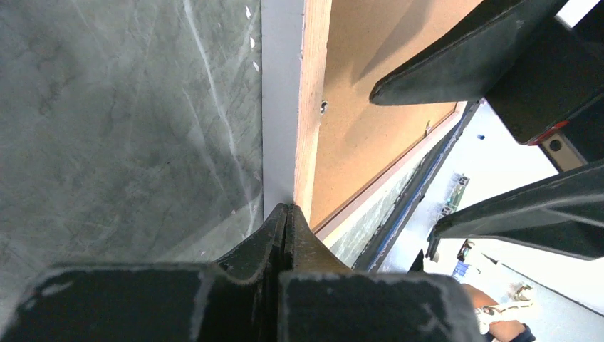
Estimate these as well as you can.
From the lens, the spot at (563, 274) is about 185.6cm away.
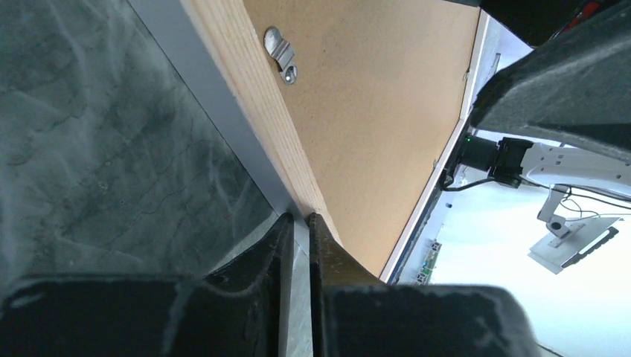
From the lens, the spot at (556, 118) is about 7.4cm away.
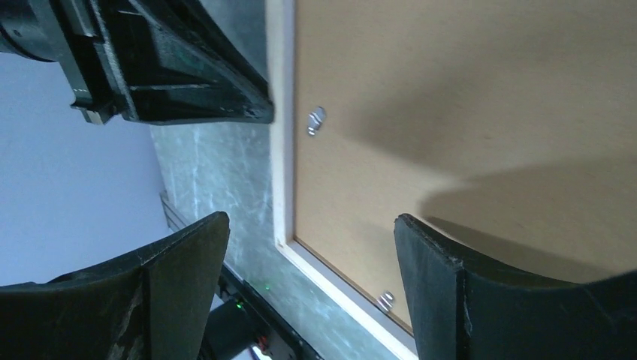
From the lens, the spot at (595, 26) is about 9.2cm away.
